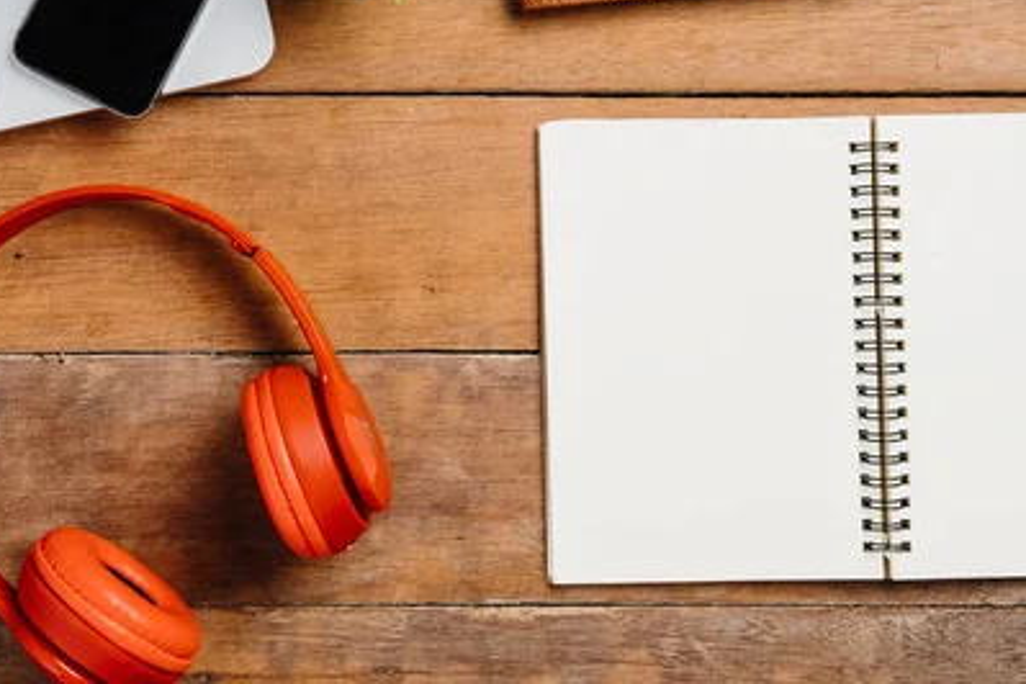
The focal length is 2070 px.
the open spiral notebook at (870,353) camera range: 83.9 cm
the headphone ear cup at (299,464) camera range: 77.3 cm
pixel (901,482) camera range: 83.6 cm
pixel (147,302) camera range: 84.7 cm
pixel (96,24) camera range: 80.8 cm
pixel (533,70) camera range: 84.2 cm
